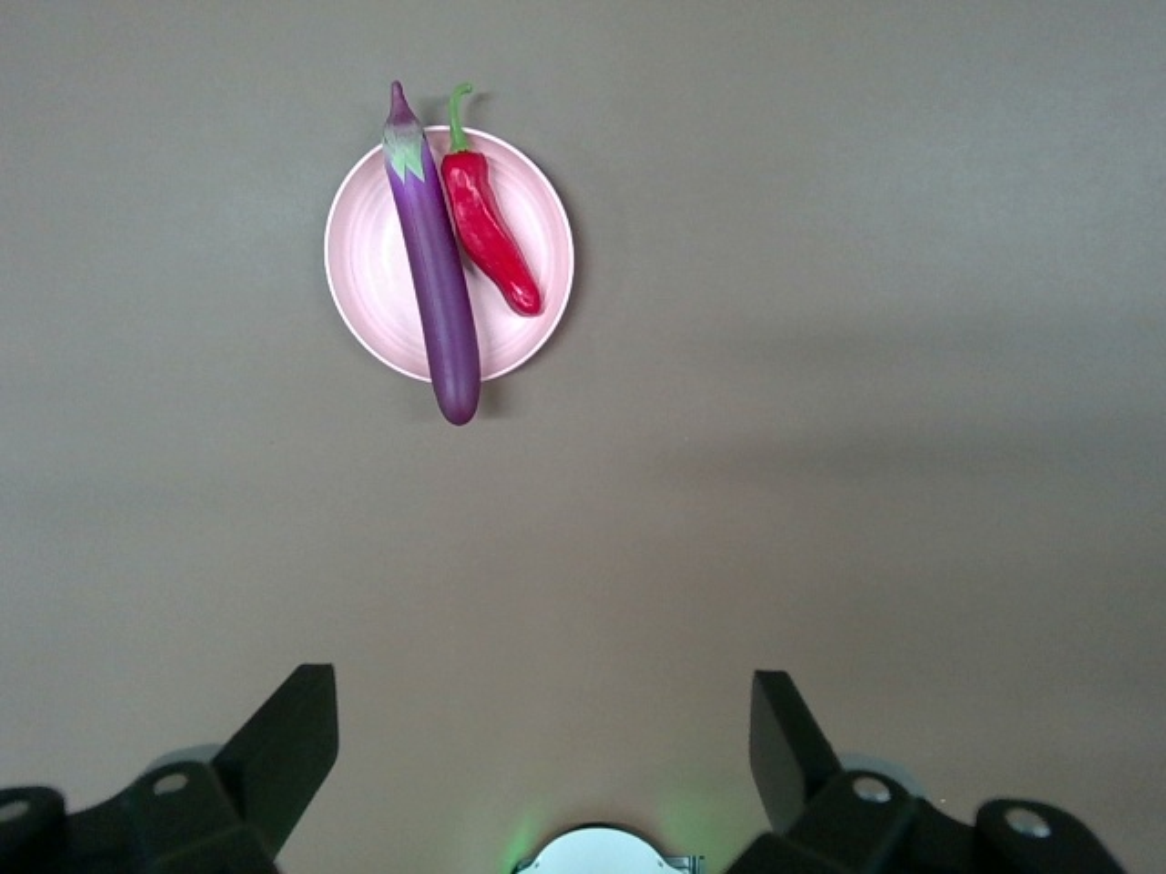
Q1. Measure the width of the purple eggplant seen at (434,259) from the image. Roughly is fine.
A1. Something like 4 cm.

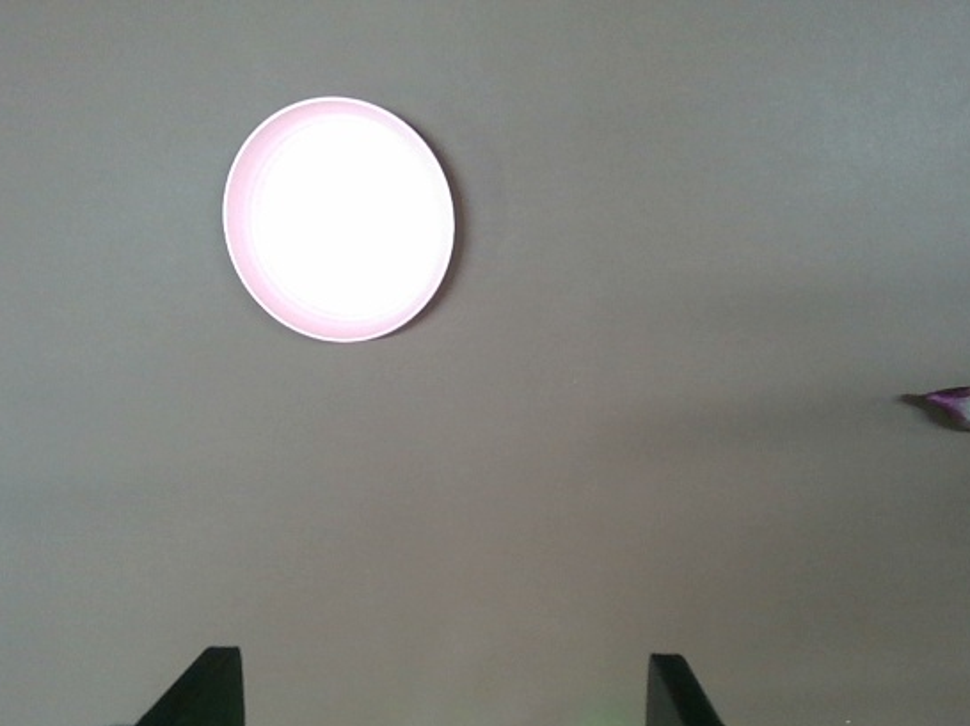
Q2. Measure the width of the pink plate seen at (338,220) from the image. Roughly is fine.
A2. Something like 19 cm.

